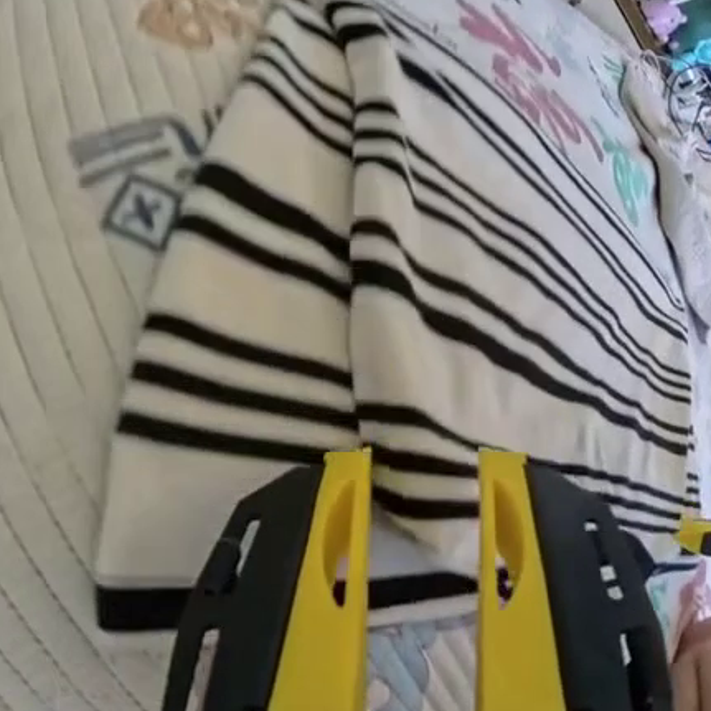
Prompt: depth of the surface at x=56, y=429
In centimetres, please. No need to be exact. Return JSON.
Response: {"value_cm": 14}

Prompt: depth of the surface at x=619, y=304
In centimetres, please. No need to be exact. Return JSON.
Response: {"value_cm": 43}

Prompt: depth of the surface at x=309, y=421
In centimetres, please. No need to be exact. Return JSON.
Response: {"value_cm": 18}

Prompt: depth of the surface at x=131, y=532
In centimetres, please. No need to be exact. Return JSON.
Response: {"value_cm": 13}

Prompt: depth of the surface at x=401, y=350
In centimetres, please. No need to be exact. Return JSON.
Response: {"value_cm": 20}

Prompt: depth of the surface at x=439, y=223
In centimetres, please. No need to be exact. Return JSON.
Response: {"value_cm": 27}

